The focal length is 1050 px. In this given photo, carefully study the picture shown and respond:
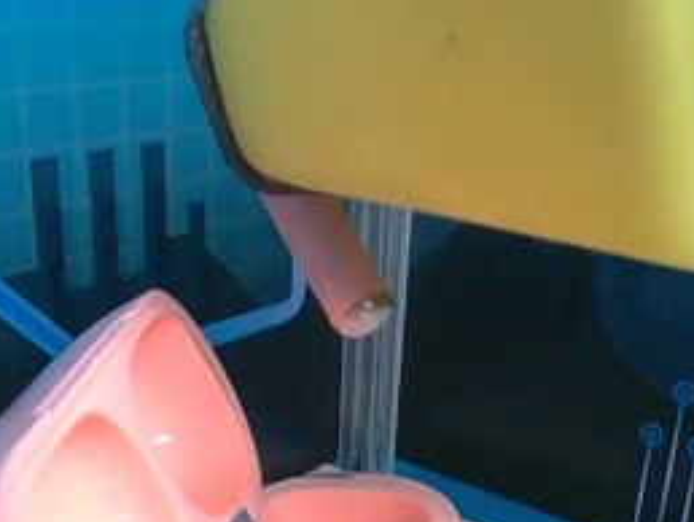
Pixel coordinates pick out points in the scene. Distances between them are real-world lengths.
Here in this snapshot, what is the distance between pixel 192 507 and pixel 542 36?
0.136ft

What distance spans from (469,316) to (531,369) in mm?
69

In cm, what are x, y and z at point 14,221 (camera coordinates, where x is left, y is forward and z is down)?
(19.9, 63.2, -2.2)

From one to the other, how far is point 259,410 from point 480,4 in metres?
0.79

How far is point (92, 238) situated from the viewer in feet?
2.23

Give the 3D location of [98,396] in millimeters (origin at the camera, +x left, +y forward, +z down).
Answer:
(17, 69, 9)

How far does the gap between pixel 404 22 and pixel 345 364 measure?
853mm

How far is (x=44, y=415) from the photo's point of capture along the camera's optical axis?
2.39 inches

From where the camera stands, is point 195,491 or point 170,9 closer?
point 195,491

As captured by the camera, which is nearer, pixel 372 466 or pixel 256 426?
pixel 256 426

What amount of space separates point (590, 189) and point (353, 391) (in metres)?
0.86

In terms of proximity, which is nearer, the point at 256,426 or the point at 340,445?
the point at 256,426

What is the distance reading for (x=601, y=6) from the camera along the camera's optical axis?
0.07m

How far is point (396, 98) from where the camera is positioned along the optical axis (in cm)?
7.5

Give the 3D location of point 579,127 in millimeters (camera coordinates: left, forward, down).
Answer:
(-15, 68, -8)

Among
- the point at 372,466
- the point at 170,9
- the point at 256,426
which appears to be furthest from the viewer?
the point at 372,466

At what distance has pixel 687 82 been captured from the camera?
0.212ft

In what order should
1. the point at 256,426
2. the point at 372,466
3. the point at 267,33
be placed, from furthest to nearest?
the point at 372,466
the point at 256,426
the point at 267,33

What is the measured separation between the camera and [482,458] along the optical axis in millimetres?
887

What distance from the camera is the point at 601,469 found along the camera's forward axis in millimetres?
813

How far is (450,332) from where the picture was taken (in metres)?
0.88

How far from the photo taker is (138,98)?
27.24 inches
